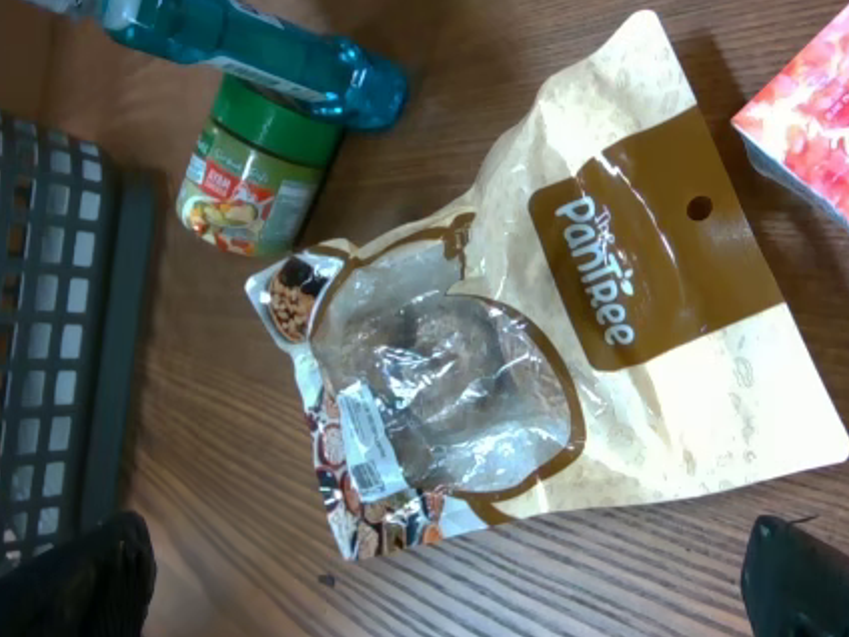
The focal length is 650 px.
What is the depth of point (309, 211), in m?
0.379
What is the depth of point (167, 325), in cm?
50.3
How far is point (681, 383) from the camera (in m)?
0.197
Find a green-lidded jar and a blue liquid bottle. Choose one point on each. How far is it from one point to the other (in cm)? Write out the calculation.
Green-lidded jar: at (265, 147), depth ≈ 32.0 cm
Blue liquid bottle: at (159, 5), depth ≈ 23.9 cm
Difference in the image plane ≈ 3.8 cm
Depth difference = 32.0 - 23.9 = 8.1 cm
Total distance = sqrt(difference in the image plane^2 + depth difference^2) = sqrt(3.8^2 + 8.1^2) = 8.9 cm
